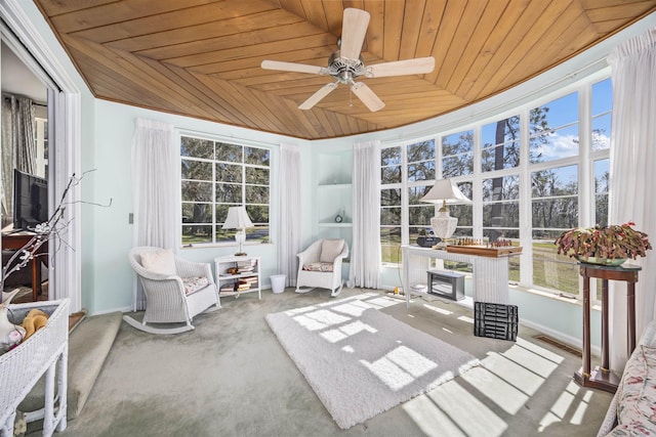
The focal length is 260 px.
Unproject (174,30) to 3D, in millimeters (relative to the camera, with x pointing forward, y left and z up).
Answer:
(2008, 1184, 1457)

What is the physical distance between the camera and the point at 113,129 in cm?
321

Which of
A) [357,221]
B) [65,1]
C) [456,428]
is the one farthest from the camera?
[357,221]

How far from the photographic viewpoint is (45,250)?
2541 mm

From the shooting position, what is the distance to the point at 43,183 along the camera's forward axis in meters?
2.32

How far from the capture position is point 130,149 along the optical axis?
329 centimetres

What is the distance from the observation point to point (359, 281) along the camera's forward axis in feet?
14.3

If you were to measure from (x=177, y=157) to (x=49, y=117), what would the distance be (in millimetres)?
1398

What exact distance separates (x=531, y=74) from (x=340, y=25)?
6.93 ft

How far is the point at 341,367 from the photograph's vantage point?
1988mm

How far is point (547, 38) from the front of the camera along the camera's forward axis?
6.79 feet

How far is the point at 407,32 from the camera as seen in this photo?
1978 millimetres

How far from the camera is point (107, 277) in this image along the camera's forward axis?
3.16m

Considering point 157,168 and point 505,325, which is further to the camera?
point 157,168

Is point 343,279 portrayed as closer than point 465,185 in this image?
No

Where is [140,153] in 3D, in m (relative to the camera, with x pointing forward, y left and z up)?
(3.29, 2.37, 0.83)

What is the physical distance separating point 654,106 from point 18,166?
5.61 meters

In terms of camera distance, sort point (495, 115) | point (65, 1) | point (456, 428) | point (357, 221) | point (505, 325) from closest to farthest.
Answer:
point (456, 428) < point (65, 1) < point (505, 325) < point (495, 115) < point (357, 221)

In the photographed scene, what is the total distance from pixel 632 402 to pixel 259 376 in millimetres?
1972

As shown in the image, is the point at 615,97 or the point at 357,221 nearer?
the point at 615,97

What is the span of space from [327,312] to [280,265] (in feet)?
5.01

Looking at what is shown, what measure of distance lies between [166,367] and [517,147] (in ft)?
13.5

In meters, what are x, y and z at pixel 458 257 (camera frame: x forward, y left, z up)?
(2.73, -1.37, -0.41)
